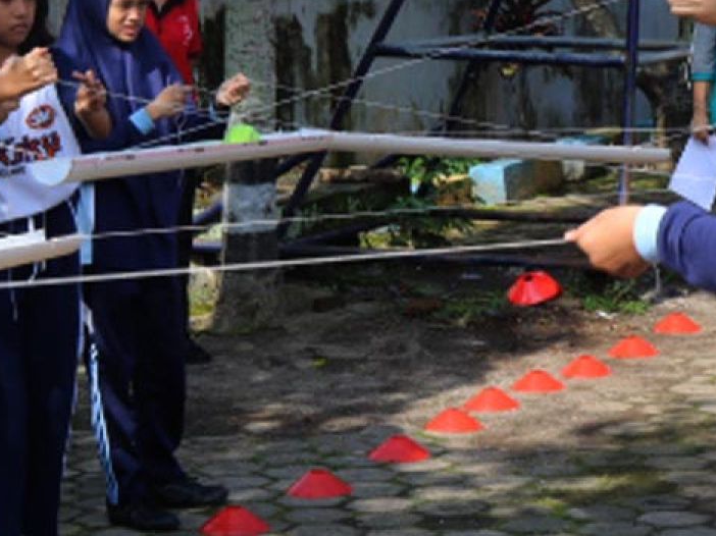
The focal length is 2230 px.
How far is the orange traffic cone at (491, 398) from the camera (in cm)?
821.1
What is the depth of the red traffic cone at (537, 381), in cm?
853.1
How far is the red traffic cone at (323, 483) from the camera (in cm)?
695.3
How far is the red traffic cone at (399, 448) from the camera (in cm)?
743.4
